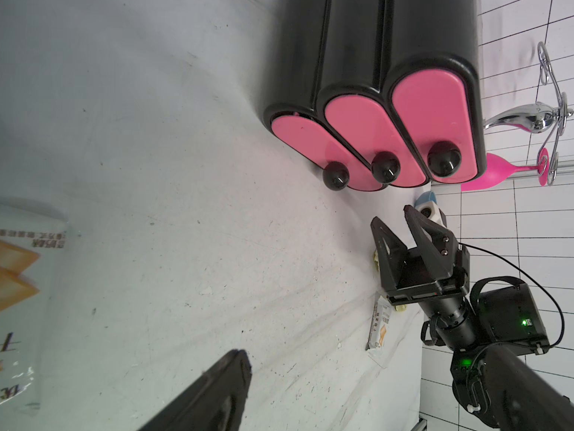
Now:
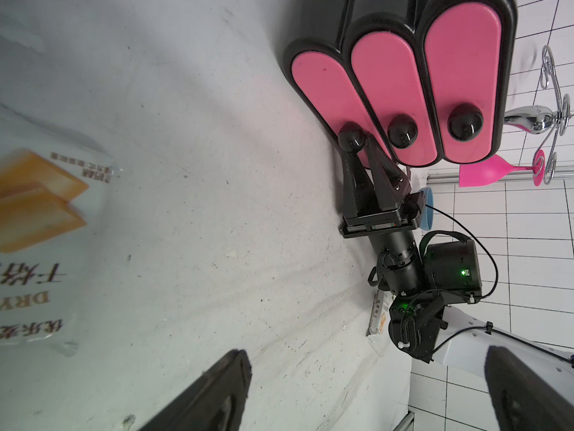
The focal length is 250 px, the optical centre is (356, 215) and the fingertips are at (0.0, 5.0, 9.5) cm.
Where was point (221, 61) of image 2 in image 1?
[185, 105]
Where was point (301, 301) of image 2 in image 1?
[288, 326]
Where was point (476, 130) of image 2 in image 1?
[456, 165]
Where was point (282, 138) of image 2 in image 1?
[259, 169]
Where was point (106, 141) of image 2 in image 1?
[64, 205]
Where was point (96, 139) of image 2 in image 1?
[53, 204]
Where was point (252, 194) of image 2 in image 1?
[228, 229]
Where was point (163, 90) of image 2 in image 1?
[124, 144]
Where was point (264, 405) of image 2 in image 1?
out of view
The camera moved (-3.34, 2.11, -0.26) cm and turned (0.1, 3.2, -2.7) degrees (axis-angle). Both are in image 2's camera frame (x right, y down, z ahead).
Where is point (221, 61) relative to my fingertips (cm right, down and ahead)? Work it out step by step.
Same point in image 1: (185, 105)
Lens distortion: small
With the camera's turn undone = (185, 105) rotated by (-0.1, -3.2, 2.7) degrees = (170, 92)
Parallax in x = 170 - 221 = -51 px
Pixels from centre = 170 - 356 = -186 px
Depth = (focal length * move right - pixels from centre * move ahead) / parallax = (250 * (-3.34) - (-186) * (-0.26)) / (-51) = (-835 - 48.36) / (-51) = -883.36 / (-51) = 17.3 cm
Right of the camera ~ -9.4 cm
Down from the camera ~ -10.0 cm
From the fingertips = (right, down, depth) - fingertips = (-9.4, -10.0, 17.3) - (0.0, 5.0, 9.5) = (-9.4, -15.0, 7.8) cm
Between the fingers? no
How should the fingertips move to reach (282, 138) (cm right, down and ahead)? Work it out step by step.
Same point in image 1: (259, 169)
Lens distortion: small
With the camera's turn undone = (259, 169) rotated by (-0.1, -3.2, 2.7) degrees = (245, 163)
Parallax in x = 245 - 282 = -37 px
Pixels from centre = 245 - 356 = -111 px
Depth = (focal length * move right - pixels from centre * move ahead) / parallax = (250 * (-3.34) - (-111) * (-0.26)) / (-37) = (-835 - 28.86) / (-37) = -863.86 / (-37) = 23.3 cm
Right of the camera ~ -6.9 cm
Down from the camera ~ -6.7 cm
From the fingertips = (right, down, depth) - fingertips = (-6.9, -6.7, 23.3) - (0.0, 5.0, 9.5) = (-6.9, -11.7, 13.8) cm
Between the fingers? no
